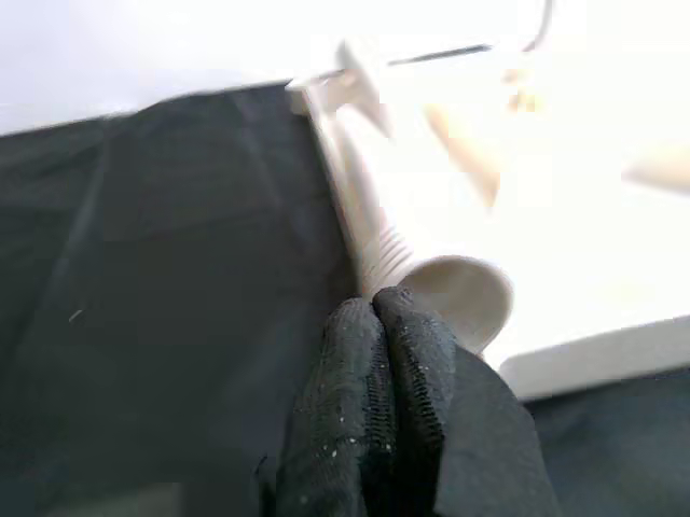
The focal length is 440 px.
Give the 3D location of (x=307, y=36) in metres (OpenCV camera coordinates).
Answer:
(-0.066, -0.316, 0.598)

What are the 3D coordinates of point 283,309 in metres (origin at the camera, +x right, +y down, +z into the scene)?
(-0.041, 0.026, 0.249)

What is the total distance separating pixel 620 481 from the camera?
0.163m

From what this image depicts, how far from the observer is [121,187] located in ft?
1.307

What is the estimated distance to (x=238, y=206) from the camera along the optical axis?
0.348 metres

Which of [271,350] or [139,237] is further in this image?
[139,237]

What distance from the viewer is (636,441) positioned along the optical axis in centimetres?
17.4

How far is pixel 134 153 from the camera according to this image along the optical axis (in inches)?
18.02

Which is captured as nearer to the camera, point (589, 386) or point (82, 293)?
point (589, 386)

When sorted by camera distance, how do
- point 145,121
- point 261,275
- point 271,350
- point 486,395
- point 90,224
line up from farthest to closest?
point 145,121 → point 90,224 → point 261,275 → point 271,350 → point 486,395

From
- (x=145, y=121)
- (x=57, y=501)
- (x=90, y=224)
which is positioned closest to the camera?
(x=57, y=501)

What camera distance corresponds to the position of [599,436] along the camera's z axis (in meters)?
0.177

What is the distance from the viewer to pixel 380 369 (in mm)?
69

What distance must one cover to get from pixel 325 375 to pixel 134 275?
26.6 cm

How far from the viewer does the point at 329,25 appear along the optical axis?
59.9 cm

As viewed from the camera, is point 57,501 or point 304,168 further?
point 304,168

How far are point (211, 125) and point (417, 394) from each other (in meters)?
0.495

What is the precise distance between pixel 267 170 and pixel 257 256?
129 millimetres

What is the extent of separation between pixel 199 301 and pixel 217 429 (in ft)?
0.306

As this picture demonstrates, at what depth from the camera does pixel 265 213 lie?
13.19 inches

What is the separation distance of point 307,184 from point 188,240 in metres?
0.107

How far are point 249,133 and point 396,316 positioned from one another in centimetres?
43.2

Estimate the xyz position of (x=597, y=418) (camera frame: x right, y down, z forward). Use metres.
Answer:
(0.101, 0.064, 0.183)
